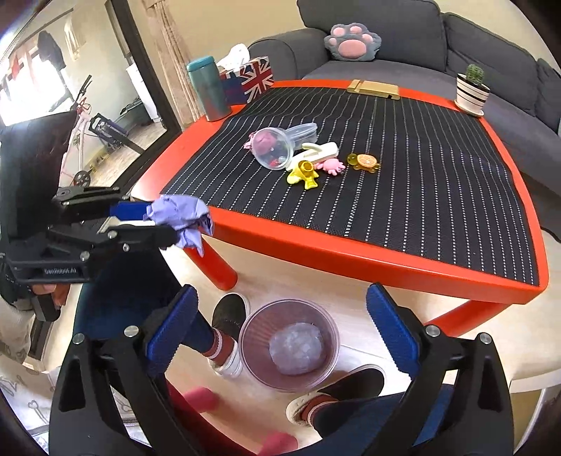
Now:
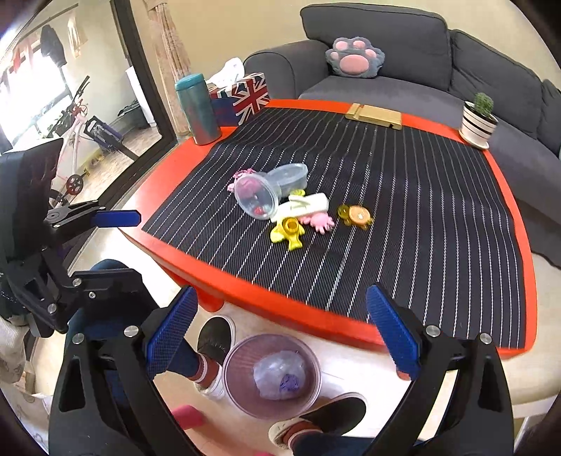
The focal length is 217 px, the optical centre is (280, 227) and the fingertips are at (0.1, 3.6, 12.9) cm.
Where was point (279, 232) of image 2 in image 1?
[296, 175]
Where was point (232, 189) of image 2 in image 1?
[249, 146]
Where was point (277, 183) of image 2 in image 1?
[291, 137]
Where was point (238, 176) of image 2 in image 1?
[255, 133]
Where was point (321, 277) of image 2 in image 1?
[338, 211]
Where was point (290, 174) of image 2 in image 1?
[301, 130]
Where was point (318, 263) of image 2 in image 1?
[334, 200]
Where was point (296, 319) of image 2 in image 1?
[317, 248]
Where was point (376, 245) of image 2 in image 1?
[385, 184]
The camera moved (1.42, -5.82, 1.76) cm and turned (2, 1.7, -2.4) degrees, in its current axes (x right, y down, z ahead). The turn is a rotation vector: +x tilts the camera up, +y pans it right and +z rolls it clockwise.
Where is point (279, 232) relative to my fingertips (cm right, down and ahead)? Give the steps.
In image 1: (296, 175)
Lens distortion: small
Without the rotation = (296, 175) rotated by (-2, -1.7, 2.4) degrees = (291, 184)
Shift in y = 184 - 232 = -48 px
Pixels from centre = 184 - 227 = -43 px
Depth = (focal length * move down - pixels from centre * move ahead) / shift = (217 * (-5.82) - (-43) * 1.76) / (-48) = (-1262.94 - (-75.68)) / (-48) = -1187.26 / (-48) = 24.7 cm
Right of the camera = (x - centre x) * depth / focal length = (279 - 280) * 24.7 / 217 = -0.1 cm
Down from the camera = (y - centre y) * depth / focal length = (232 - 227) * 24.7 / 217 = 0.6 cm
Offset = (right, down, depth) - fingertips = (-0.1, 0.6, 24.7) - (0.1, 3.6, 12.9) = (-0.2, -3.0, 11.8) cm
Is that point where the fingertips would close? no
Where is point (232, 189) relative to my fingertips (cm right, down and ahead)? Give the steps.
In image 1: (249, 146)
Lens distortion: too large to triangulate
Depth by eye ~ 28.0 cm
Right of the camera = (x - centre x) * depth / focal length = (232 - 280) * 28.0 / 217 = -6.2 cm
Down from the camera = (y - centre y) * depth / focal length = (189 - 227) * 28.0 / 217 = -4.9 cm
Offset = (right, down, depth) - fingertips = (-6.2, -4.9, 28.0) - (0.1, 3.6, 12.9) = (-6.3, -8.5, 15.1) cm
Is that point where the fingertips would close? no
